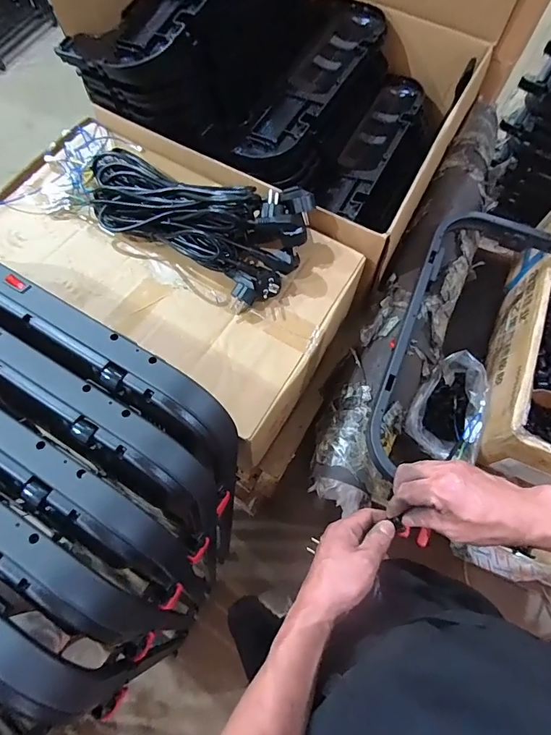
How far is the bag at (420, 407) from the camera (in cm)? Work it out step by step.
Opposite edges: (465, 350), (465, 461)
True size ≈ 19.7 cm
Apparent size = 461 - 350 = 111 px
Focal length ≈ 410 px
Distance = focal length · true size / apparent size = 410 · 19.7 / 111 = 72.8 cm
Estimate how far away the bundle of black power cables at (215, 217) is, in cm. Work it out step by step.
Opposite edges: (91, 192), (306, 240)
True size ≈ 32.5 cm
Apparent size = √((306 - 91)² + (240 - 192)²) = 220 px
Distance = focal length · true size / apparent size = 410 · 32.5 / 220 = 60.6 cm
